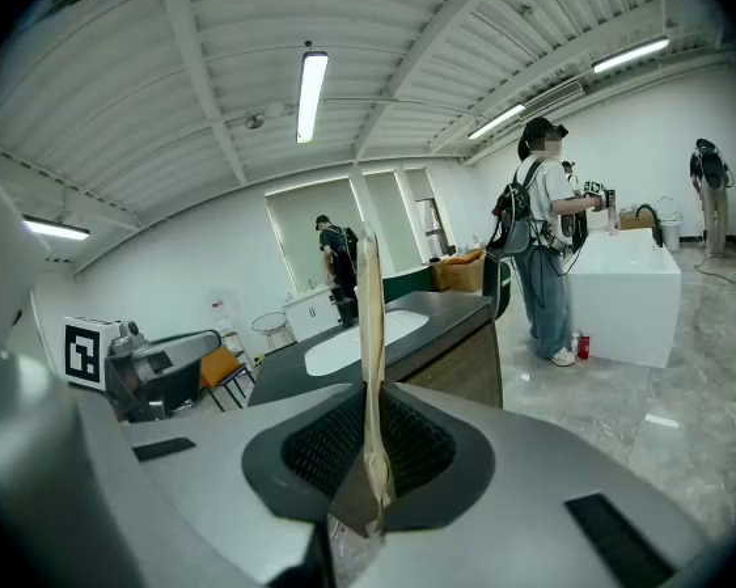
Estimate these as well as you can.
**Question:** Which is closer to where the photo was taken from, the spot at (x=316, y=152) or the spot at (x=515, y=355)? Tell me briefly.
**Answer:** The spot at (x=515, y=355), I think.

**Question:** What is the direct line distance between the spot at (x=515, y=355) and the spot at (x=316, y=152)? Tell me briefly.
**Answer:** About 3.9 meters.

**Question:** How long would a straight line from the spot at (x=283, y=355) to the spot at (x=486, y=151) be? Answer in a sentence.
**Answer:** I'd say 5.4 meters.

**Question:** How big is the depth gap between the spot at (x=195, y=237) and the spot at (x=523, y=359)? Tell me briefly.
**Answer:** By about 1.3 meters.

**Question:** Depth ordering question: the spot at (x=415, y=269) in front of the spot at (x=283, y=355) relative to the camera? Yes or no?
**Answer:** no

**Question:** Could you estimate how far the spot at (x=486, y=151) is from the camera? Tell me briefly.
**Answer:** About 3.5 meters from the camera.

